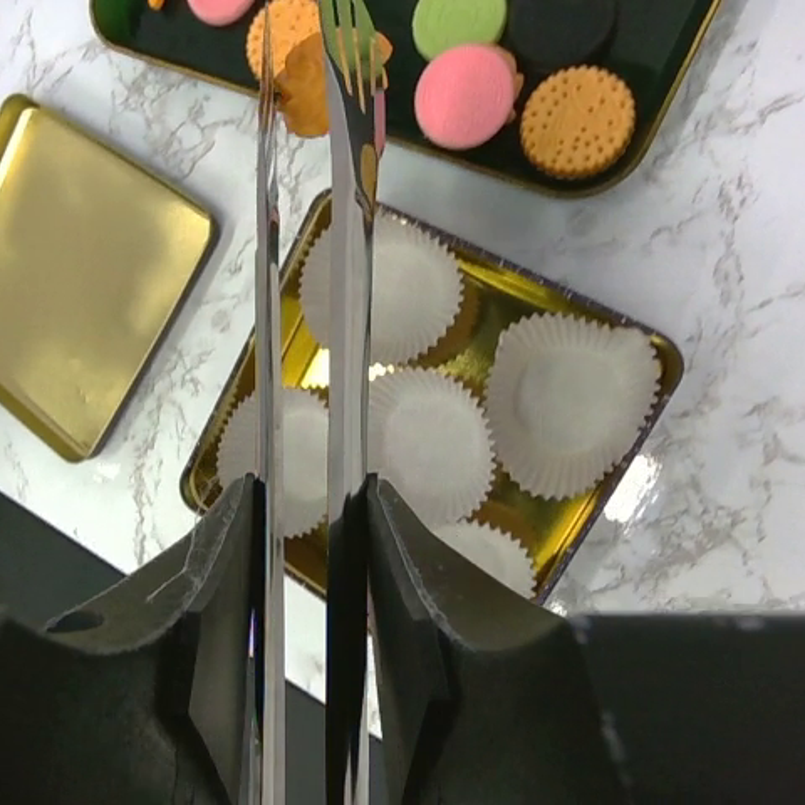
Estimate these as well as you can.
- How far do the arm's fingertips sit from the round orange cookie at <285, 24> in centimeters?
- I'd put it at 28.8cm.
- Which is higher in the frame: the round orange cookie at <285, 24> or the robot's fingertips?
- In the frame, the round orange cookie at <285, 24> appears higher than the robot's fingertips.
